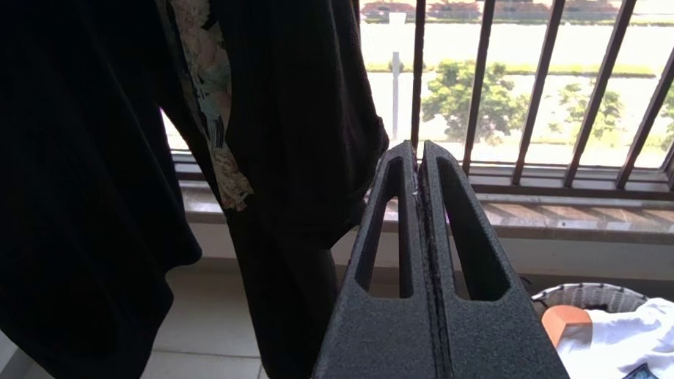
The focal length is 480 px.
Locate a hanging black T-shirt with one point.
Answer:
[51, 127]

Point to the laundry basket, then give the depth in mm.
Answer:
(594, 295), 899 mm

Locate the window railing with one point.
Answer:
(565,53)

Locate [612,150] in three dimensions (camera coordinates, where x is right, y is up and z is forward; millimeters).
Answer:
(666, 94, 1098)

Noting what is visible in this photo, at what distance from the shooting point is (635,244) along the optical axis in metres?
1.160

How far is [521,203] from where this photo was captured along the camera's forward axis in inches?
46.67

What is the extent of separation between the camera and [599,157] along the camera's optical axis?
111.8 centimetres

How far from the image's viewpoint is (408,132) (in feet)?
3.761

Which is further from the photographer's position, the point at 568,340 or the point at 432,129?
the point at 432,129

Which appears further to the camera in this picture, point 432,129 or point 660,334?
point 432,129

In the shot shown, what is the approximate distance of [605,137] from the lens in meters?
1.075

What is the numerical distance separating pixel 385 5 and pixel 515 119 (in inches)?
15.94

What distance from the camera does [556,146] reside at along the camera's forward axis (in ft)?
3.660

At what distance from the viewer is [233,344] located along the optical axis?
132.7 cm

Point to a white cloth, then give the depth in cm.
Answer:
[646,353], 76.0 cm

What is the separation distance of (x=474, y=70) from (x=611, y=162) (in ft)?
1.464

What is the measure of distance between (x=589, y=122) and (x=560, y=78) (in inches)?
5.07

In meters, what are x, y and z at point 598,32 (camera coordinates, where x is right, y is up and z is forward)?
(0.526, 0.315, 0.905)

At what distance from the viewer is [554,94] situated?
101.4cm

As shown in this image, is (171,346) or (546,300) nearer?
(546,300)

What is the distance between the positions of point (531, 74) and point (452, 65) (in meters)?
0.170
